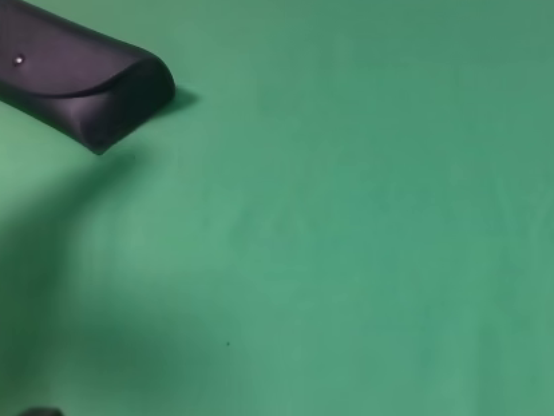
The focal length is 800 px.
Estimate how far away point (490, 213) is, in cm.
46.2
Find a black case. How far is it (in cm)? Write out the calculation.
Location: (62, 74)
Opposite edges: (35, 117), (81, 25)
Size in pixels = sqrt((81 - 35)**2 + (117 - 25)**2) = 103 px
Real size ~ 7.0 cm
Depth = focal length * real size / size in pixels = 800 * 7.0 / 103 = 54.4 cm
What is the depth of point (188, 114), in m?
0.549
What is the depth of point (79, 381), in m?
0.419
